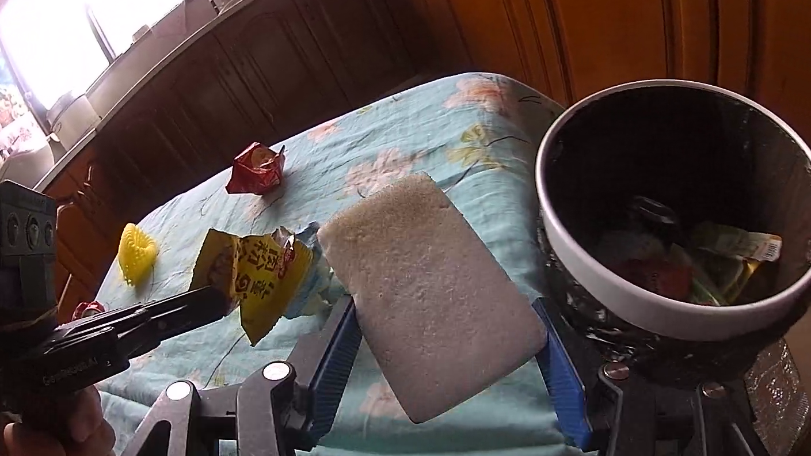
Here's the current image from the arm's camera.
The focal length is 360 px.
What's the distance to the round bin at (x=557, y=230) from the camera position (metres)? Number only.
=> 0.173
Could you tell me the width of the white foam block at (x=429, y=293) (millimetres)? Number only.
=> 48
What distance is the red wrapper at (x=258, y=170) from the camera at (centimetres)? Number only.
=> 37.1
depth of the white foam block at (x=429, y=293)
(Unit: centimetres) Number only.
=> 10.8
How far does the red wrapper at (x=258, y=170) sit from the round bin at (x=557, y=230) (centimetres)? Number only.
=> 34.1
